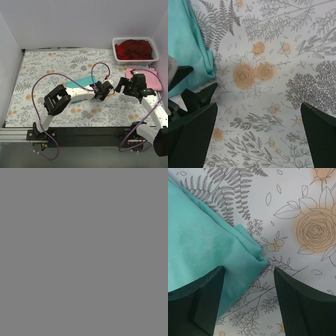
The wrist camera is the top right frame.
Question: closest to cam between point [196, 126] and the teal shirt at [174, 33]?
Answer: point [196, 126]

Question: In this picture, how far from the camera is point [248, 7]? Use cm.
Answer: 23.6 cm.

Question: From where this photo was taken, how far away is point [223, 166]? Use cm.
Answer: It's 31.7 cm away.

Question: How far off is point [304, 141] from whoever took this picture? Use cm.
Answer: It's roughly 23.4 cm from the lens.

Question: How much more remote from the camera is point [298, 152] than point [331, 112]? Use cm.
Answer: By about 3.2 cm.

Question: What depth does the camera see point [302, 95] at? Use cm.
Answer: Its depth is about 22.3 cm.

